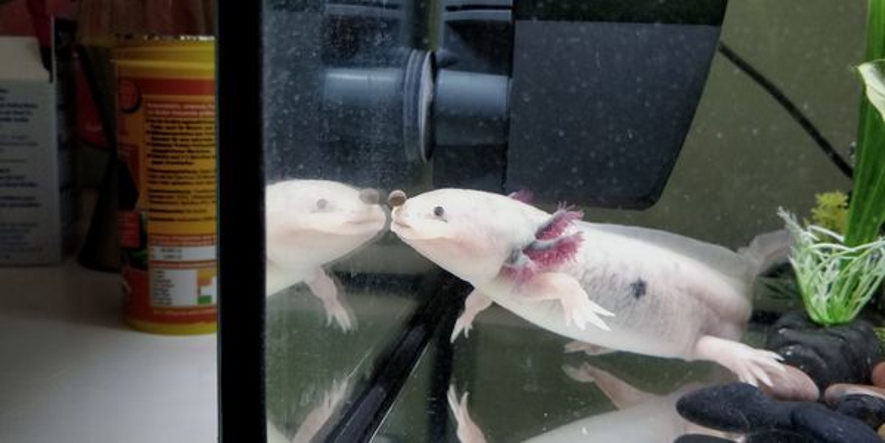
The camera is separated from the white axolotl at pixel (590, 278) by 43.5 cm.
A gripper closing on the white axolotl at pixel (590, 278) needs an opening of about 4.1 cm.
